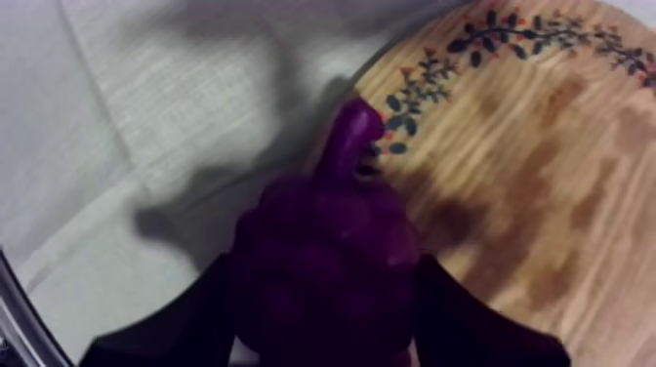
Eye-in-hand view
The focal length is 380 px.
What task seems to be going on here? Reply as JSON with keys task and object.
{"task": "picking up or placing an object with the gripper", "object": "purple toy grapes"}

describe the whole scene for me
A wrist or gripper camera looks down at a purple bunch of grapes between two dark gripper fingers. Behind it is a round wooden board with a painted leafy border, next to a pale cloth-like surface. Shadows fall across both surfaces.

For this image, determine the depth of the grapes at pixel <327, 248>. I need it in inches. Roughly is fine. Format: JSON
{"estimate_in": 4}

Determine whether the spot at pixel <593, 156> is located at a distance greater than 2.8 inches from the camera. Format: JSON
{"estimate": true}

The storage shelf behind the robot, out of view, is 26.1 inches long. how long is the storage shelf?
26.1 inches

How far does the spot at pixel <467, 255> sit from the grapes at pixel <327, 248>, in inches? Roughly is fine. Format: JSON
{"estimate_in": 4}

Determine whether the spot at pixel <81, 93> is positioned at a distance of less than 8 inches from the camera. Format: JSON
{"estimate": true}

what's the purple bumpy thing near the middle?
It looks like a toy or plastic bunch of grapes with a thick stem.

